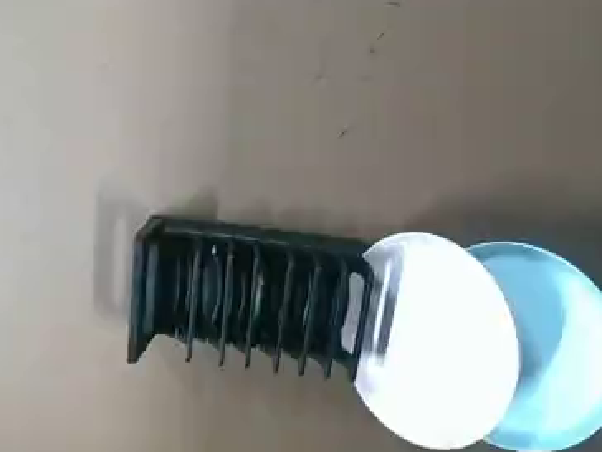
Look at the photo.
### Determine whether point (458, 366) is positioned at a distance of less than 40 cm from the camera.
No.

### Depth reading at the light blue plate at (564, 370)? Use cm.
55.8 cm.

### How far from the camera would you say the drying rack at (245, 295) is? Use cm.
59.4 cm.

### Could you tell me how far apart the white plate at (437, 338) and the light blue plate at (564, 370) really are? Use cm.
10.8 cm.

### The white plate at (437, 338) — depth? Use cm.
57.6 cm.

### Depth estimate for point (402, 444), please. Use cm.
67.0 cm.

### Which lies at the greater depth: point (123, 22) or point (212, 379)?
Point (212, 379).

